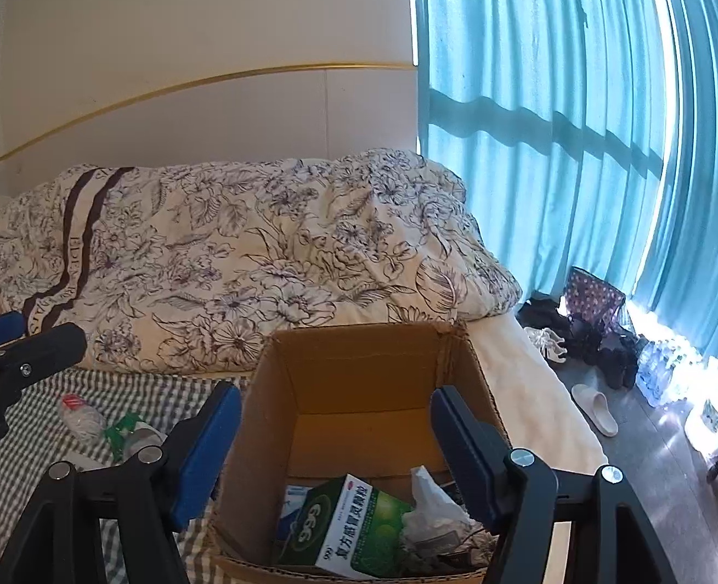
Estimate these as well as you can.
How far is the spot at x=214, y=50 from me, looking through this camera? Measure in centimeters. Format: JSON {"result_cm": 93.9}
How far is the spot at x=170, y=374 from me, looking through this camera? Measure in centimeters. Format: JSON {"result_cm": 51.9}
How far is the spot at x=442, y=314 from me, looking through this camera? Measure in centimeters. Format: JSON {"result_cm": 52.4}
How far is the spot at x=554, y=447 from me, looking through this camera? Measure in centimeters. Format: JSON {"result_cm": 37.7}
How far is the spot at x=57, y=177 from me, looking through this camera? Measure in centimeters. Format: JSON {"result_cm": 72.3}
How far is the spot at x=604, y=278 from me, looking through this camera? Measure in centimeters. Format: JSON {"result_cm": 163.2}
